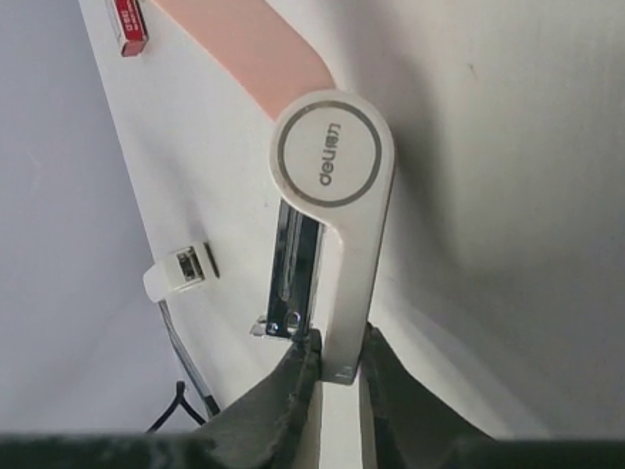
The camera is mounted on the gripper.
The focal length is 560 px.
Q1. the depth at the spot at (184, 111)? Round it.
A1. 31 centimeters

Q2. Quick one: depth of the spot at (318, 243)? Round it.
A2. 12 centimeters

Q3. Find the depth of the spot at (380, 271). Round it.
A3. 16 centimeters

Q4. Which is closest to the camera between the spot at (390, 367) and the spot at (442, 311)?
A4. the spot at (390, 367)

